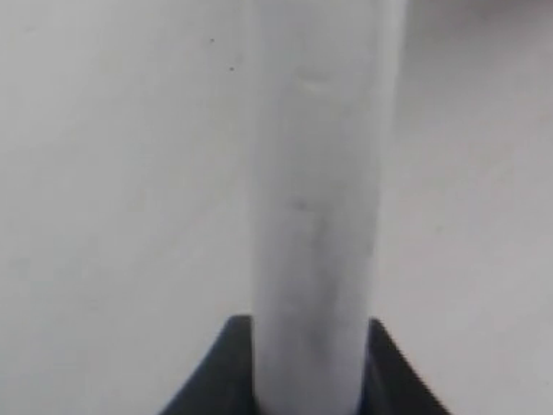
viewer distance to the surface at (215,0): 32.9 centimeters
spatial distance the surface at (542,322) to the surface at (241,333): 23.0 centimeters
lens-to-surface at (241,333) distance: 10.8 centimeters
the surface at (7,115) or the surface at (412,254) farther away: the surface at (7,115)
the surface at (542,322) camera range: 30.2 centimeters
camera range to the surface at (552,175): 28.6 centimeters
